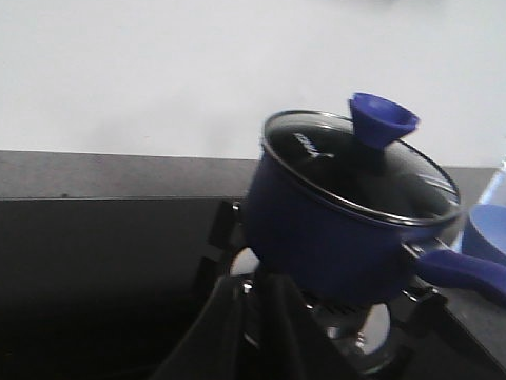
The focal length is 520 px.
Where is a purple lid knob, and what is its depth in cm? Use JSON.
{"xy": [381, 120], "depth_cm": 37.0}
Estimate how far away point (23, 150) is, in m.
0.56
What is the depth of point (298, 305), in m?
0.10
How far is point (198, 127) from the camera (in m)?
0.65
